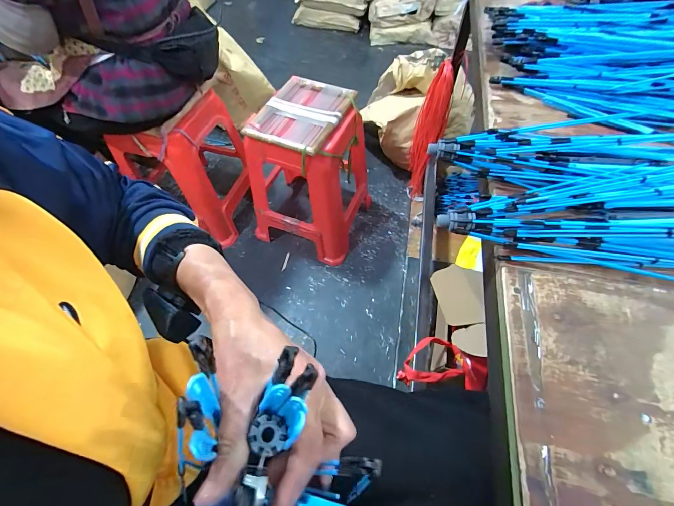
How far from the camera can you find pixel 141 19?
2.308 ft

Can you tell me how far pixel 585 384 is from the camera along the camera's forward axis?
0.273 meters

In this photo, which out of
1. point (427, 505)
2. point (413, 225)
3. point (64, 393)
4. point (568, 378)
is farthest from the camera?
point (413, 225)

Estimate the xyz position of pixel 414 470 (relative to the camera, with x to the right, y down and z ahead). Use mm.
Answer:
(80, 224, 328)

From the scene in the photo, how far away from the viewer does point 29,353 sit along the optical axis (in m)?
0.146

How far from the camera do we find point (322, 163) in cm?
90.5

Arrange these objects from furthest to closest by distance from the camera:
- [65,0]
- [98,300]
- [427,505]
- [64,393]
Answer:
[65,0]
[427,505]
[98,300]
[64,393]

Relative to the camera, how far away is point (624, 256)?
317 millimetres

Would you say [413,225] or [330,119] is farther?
[413,225]

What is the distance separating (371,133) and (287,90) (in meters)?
0.747

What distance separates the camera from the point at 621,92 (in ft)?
1.524

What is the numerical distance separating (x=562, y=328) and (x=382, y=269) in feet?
3.019

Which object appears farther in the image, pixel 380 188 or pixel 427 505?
pixel 380 188

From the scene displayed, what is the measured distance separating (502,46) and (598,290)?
48.3cm

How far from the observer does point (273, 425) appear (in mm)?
192

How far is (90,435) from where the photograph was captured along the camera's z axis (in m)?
0.160

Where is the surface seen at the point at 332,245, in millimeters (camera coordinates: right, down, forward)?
(-18, -29, 1180)

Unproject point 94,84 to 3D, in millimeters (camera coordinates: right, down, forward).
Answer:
(-573, -399, 750)

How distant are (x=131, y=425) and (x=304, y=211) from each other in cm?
126.7

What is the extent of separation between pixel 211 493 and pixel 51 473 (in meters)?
0.079

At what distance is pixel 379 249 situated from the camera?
1271mm

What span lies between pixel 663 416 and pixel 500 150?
291 mm

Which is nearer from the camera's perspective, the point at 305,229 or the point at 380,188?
the point at 305,229
